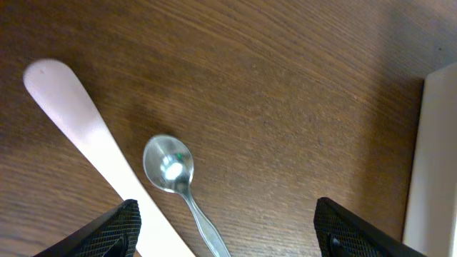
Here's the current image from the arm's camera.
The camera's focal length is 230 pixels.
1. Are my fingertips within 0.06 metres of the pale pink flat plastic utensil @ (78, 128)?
no
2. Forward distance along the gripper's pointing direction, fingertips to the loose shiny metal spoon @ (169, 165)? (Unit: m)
0.040 metres along the approach axis.
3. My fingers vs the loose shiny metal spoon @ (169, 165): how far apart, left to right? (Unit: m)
It's 0.033 metres left.
